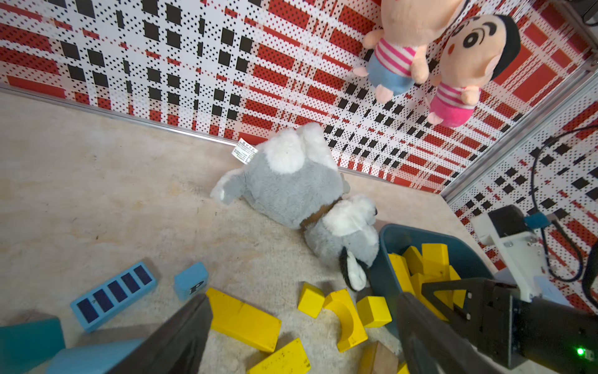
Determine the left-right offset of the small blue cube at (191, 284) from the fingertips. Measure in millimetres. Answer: 115 left
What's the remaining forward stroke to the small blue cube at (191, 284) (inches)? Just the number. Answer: 3.5
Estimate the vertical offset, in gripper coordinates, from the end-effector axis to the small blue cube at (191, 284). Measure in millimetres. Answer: 97 down
